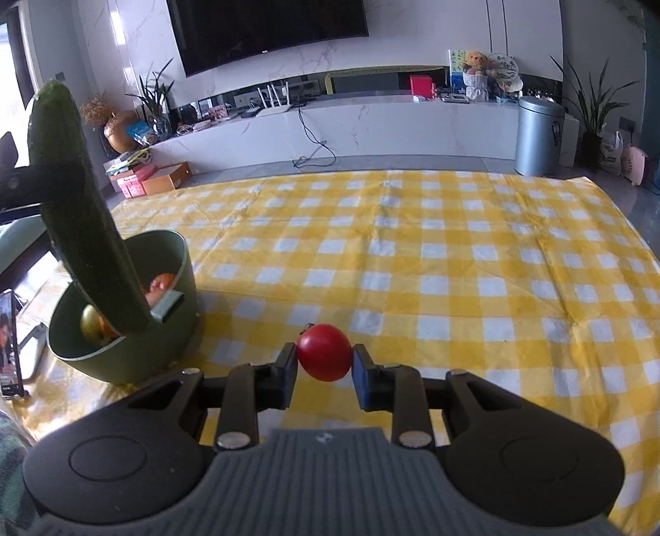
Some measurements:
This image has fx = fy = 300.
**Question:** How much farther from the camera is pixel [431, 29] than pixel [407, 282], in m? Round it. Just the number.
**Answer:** 0.9

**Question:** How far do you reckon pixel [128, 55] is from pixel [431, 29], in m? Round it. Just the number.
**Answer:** 2.1

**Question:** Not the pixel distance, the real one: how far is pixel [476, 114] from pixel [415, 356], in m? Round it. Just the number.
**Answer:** 1.6

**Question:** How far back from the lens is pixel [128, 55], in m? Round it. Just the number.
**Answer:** 1.5

